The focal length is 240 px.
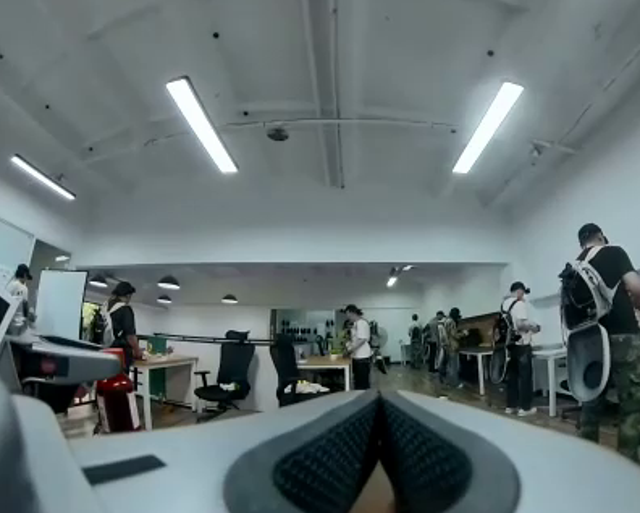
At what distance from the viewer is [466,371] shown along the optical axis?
4.391 metres

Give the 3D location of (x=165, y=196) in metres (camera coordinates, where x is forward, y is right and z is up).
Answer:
(4.245, -2.797, 1.068)

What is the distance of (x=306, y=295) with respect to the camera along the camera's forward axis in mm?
5940

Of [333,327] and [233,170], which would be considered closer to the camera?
[233,170]

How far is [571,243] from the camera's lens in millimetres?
1965

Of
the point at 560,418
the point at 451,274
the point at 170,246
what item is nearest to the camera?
the point at 560,418

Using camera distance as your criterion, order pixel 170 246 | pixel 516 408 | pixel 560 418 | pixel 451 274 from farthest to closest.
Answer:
pixel 451 274 > pixel 170 246 > pixel 516 408 > pixel 560 418

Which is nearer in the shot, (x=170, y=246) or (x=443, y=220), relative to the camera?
(x=443, y=220)

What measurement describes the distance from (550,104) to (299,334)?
20.624 ft

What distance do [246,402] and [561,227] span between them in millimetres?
4713

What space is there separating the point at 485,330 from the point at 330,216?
394.5 centimetres

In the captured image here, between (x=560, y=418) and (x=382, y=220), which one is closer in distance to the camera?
(x=560, y=418)

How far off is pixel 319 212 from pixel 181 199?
96.30 inches

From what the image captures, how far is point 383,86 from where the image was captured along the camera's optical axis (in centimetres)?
220.2

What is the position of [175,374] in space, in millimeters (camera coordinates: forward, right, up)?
(3221, -2149, -1619)

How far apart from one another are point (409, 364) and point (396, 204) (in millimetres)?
3983

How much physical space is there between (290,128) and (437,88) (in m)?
1.803

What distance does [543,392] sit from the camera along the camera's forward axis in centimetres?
227.9

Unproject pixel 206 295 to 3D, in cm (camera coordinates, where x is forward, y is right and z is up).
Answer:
(617.5, -290.7, -93.9)

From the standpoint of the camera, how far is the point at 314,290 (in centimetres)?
595.9

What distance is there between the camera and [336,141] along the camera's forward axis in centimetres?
288.0

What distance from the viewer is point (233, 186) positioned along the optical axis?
4.078 m

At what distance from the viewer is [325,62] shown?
2.069m
